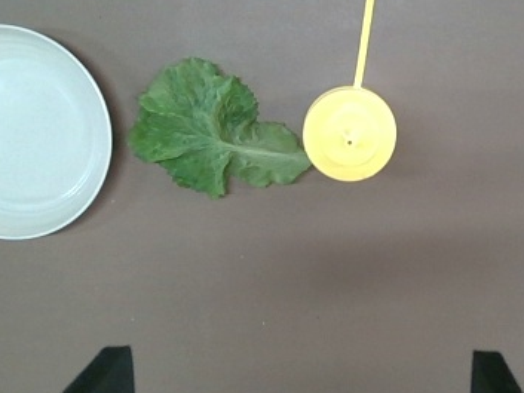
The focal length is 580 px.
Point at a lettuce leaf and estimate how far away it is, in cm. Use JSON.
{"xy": [199, 129], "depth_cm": 52.8}
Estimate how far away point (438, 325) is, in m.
0.57
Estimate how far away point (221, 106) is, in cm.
52.4
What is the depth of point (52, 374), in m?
0.58
